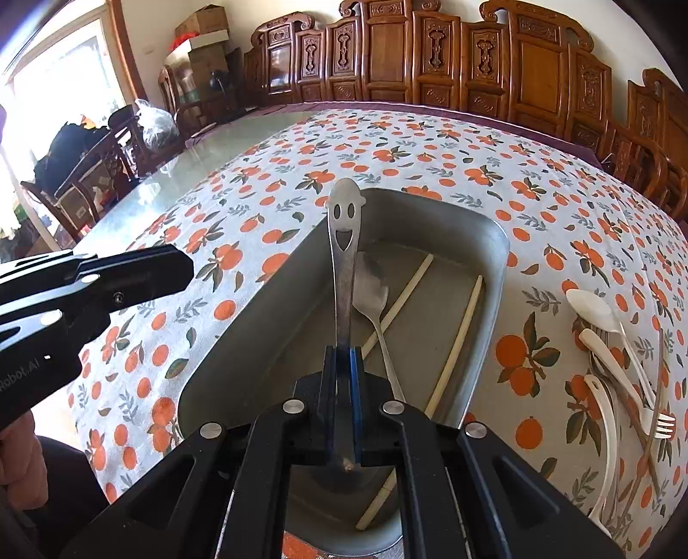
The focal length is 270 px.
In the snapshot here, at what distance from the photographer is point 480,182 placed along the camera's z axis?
0.284 m

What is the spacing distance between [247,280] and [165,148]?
67.51 inches

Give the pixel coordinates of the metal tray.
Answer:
[501, 254]

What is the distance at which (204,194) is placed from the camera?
1.211ft

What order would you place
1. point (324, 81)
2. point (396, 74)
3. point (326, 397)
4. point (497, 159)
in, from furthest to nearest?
1. point (324, 81)
2. point (396, 74)
3. point (497, 159)
4. point (326, 397)

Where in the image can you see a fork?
[662,424]

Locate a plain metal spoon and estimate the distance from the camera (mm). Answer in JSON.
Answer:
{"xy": [372, 297], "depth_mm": 178}

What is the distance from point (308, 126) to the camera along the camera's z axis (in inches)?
20.06

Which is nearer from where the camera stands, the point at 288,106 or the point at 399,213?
the point at 399,213

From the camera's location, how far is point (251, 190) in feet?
1.117

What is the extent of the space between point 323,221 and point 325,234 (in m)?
0.011

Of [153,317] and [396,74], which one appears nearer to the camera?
[153,317]

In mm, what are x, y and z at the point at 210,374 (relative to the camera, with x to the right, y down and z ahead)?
(-70, 45, 124)

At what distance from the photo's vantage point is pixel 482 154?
13.30 inches

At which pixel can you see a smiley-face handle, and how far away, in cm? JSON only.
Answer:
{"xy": [343, 241], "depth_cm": 12.3}

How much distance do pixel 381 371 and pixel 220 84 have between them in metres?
1.850

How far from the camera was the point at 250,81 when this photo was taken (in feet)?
4.355

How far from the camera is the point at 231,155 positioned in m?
0.472

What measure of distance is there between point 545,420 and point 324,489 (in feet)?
0.475

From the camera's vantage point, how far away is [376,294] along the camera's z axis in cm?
17.9

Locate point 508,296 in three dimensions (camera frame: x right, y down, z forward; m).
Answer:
(0.132, 0.005, 0.180)
